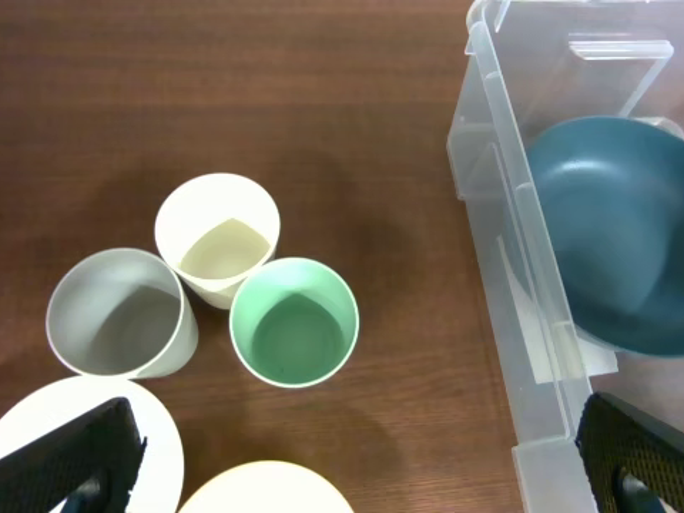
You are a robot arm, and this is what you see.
The surface at (606,288) lies at a distance from the surface at (90,184) of about 44.2 centimetres.
From the viewpoint of this photo, the surface at (485,195) is 33.4 centimetres away.
Of the surface at (90,184) and the surface at (247,39), the more distant from the viewpoint is the surface at (247,39).
The segment joining the surface at (485,195) and the surface at (191,164) has a length of 25.0 centimetres.
The picture puts the surface at (627,493) at a depth of 8.0 centimetres.
